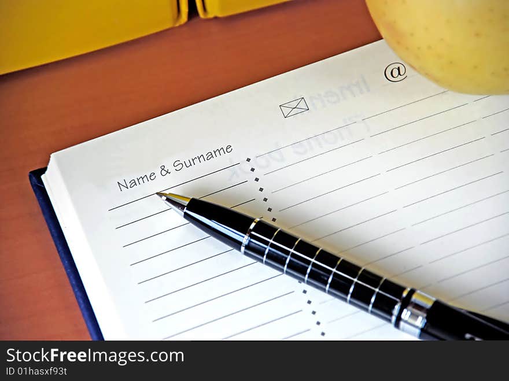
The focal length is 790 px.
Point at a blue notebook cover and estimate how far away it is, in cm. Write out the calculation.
Location: (64, 253)
Opposite edges: (33, 171), (98, 339)
Size in the image = sqrt((98 - 33)^2 + (339 - 171)^2) = 180 px
Physical size ≈ 5.9 cm
Depth = focal length * physical size / size in the image = 790 * 5.9 / 180 = 25.9 cm
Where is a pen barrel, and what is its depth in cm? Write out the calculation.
Location: (324, 270)
Opposite edges: (247, 235), (399, 306)
Size in the image = sqrt((399 - 247)^2 + (306 - 235)^2) = 168 px
Physical size ≈ 5.2 cm
Depth = focal length * physical size / size in the image = 790 * 5.2 / 168 = 24.5 cm
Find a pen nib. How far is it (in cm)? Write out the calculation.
Location: (174, 201)
Opposite edges: (156, 192), (185, 206)
Size in the image = sqrt((185 - 156)^2 + (206 - 192)^2) = 32 px
Physical size ≈ 1.0 cm
Depth = focal length * physical size / size in the image = 790 * 1.0 / 32 = 24.7 cm
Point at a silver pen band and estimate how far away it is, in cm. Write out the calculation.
Location: (415, 313)
Opposite edges: (406, 332), (424, 293)
Size in the image = sqrt((424 - 406)^2 + (332 - 293)^2) = 43 px
Physical size ≈ 1.3 cm
Depth = focal length * physical size / size in the image = 790 * 1.3 / 43 = 23.9 cm
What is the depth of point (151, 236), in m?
0.255
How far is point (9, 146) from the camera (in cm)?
27.5
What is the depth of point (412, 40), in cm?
23.8
